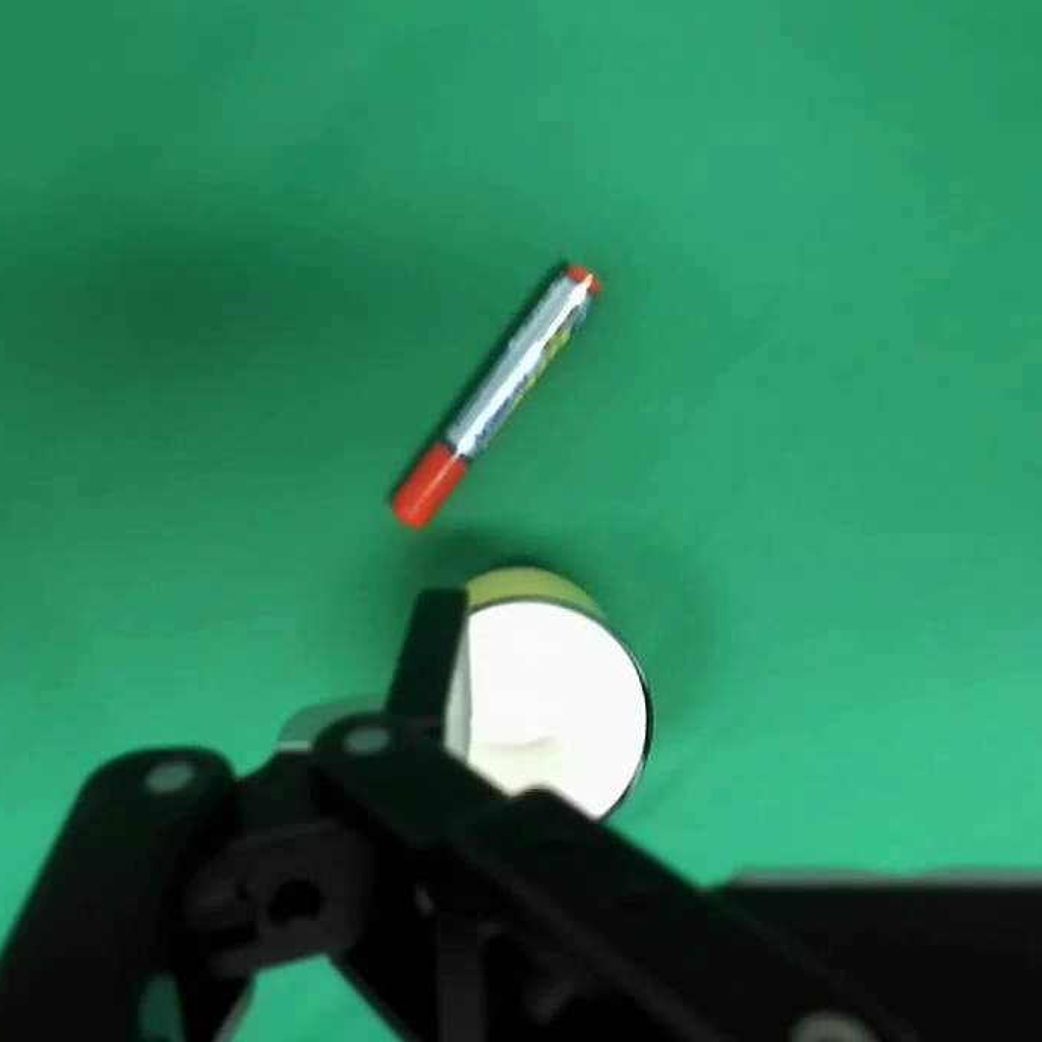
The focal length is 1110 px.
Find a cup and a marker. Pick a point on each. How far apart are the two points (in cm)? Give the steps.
Cup: at (555, 700), depth ~ 40.8 cm
Marker: at (497, 393), depth ~ 46.1 cm
Gap in the image plane ~ 12.1 cm
Depth gap = 46.1 - 40.8 = 5.3 cm
Distance = sqrt(gap in the image plane**2 + depth gap**2) = sqrt(12.1**2 + 5.3**2) = 13.2 cm
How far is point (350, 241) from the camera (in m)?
0.461
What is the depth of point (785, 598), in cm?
49.9
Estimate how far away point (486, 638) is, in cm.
40.8
